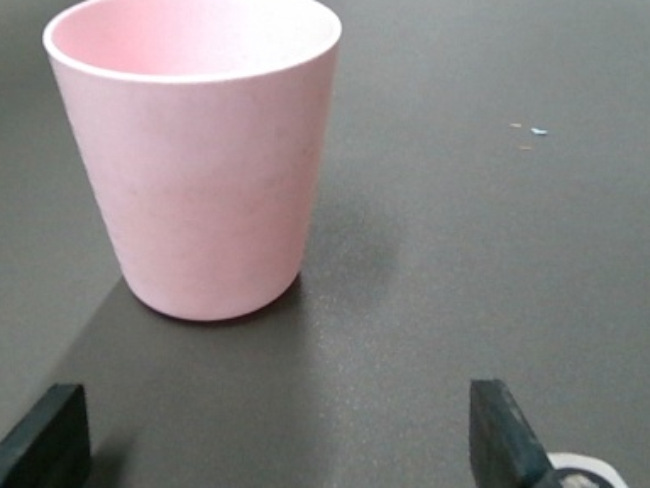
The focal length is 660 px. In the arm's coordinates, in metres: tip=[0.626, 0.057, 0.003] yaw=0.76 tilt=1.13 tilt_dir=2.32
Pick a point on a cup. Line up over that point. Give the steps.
Cup: pixel (195, 87)
Where the gripper would land: (282, 427)
Gap right in the image: about -0.018 m
Gap up in the image: about 0.023 m
Image right, in the arm's axes = (cos(yaw), sin(yaw)) = (cos(0.76), sin(0.76)) = (0.725, 0.689)
Image up, in the arm's axes = (-sin(yaw), cos(yaw)) = (-0.689, 0.725)
Move = gap right * image right + gap up * image up = -0.018 * (0.725, 0.689) + 0.023 * (-0.689, 0.725) = (-0.029, 0.004) m
New position = tip + move = (0.626, 0.057) + (-0.029, 0.004) = (0.597, 0.061) m
Distance to move = sqrt((-0.029)^2 + 0.004^2) = 0.029 m
Lined up before the move (within 0.02 m)? 0.029 >= 0.02, so no
